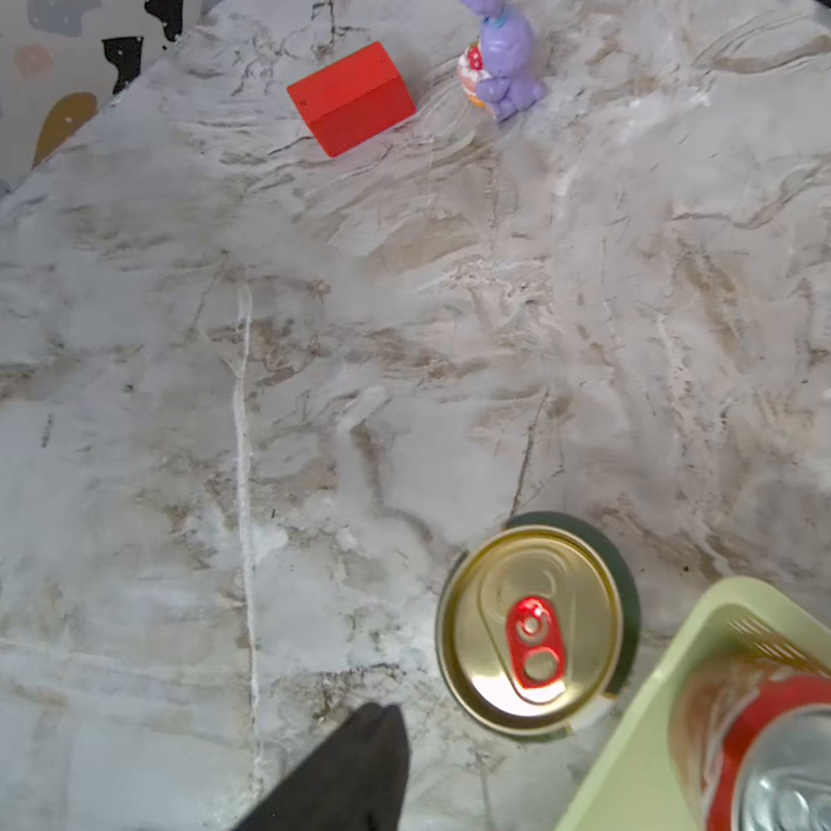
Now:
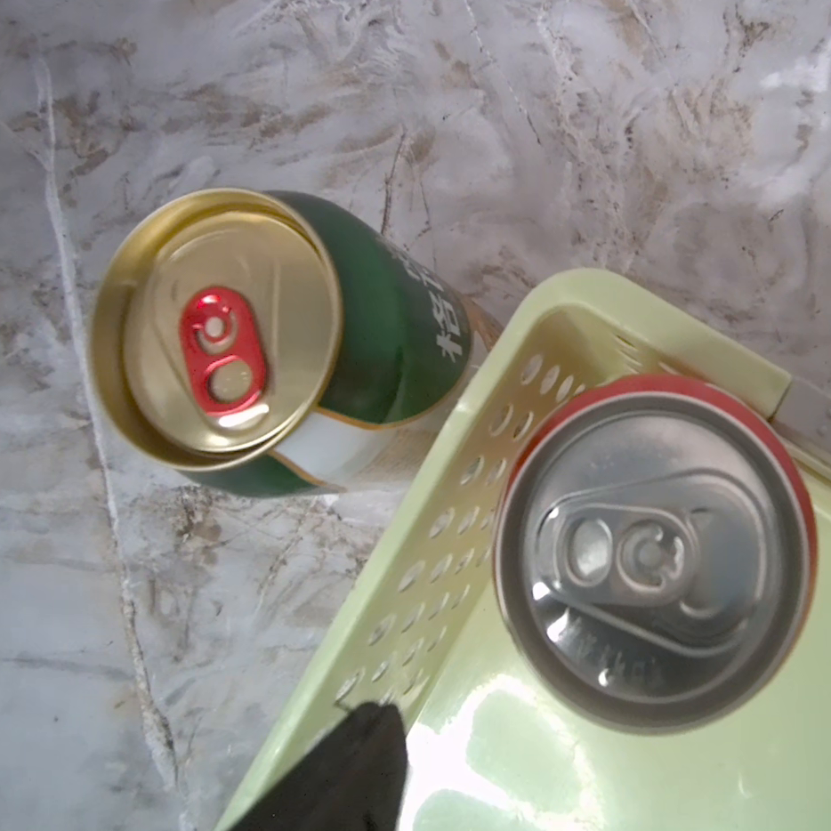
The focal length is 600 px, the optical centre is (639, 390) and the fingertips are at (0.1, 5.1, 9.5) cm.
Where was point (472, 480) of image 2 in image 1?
[654, 727]
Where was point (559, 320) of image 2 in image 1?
[724, 613]
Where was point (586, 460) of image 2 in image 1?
[783, 744]
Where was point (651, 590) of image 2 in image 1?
out of view
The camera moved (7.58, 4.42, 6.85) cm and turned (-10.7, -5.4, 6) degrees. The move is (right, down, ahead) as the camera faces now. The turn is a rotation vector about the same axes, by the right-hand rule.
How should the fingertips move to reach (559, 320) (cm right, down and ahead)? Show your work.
In image 1: (724, 613)
Lens distortion: small
Corrected for the turn = (724, 613) rotated by (10.7, 5.4, -6) degrees = (794, 483)
Disparity in x = 794 − 559 = 235 px
Pixels from centre = 794 − 639 = 155 px
Depth = (focal length × move right − pixels from centre × move ahead) ÷ disparity = (600 × 7.58 − 155 × 6.85) ÷ 235 = (4548 − 1061.75) ÷ 235 = 3486.25 ÷ 235 = 14.8 cm
Right of the camera = (x − centre x) × depth ÷ focal length = (559 − 639) × 14.8 ÷ 600 = -2.0 cm
Down from the camera = (y − centre y) × depth ÷ focal length = (320 − 390) × 14.8 ÷ 600 = -1.7 cm
From the fingertips = (right, down, depth) − fingertips = (-2.0, -1.7, 14.8) − (0.1, 5.1, 9.5) = (-2.1, -6.8, 5.3) cm
Between the fingers? no
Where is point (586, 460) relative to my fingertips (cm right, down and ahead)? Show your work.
In image 1: (783, 744)
Lens distortion: small
Corrected for the turn = (783, 744) rotated by (10.7, 5.4, -6) degrees = (858, 596)
Disparity in x = 858 − 586 = 272 px
Pixels from centre = 858 − 639 = 219 px
Depth = (focal length × move right − pixels from centre × move ahead) ÷ disparity = (600 × 7.58 − 219 × 6.85) ÷ 272 = (4548 − 1500.15) ÷ 272 = 3047.85 ÷ 272 = 11.2 cm
Right of the camera = (x − centre x) × depth ÷ focal length = (586 − 639) × 11.2 ÷ 600 = -1.0 cm
Down from the camera = (y − centre y) × depth ÷ focal length = (460 − 390) × 11.2 ÷ 600 = 1.3 cm
From the fingertips = (right, down, depth) − fingertips = (-1.0, 1.3, 11.2) − (0.1, 5.1, 9.5) = (-1.1, -3.8, 1.7) cm
Between the fingers? no
